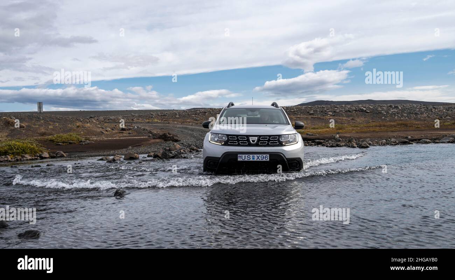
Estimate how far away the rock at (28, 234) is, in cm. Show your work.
Endpoints: (17, 235), (40, 234)
True size ≈ 26.8 cm
Size in pixels = √((40 − 17)² + (235 − 234)²) = 23 px
Focal length ≈ 350 px
Depth = focal length × true size ÷ size in pixels = 350 × 26.8 ÷ 23 = 407.8 cm
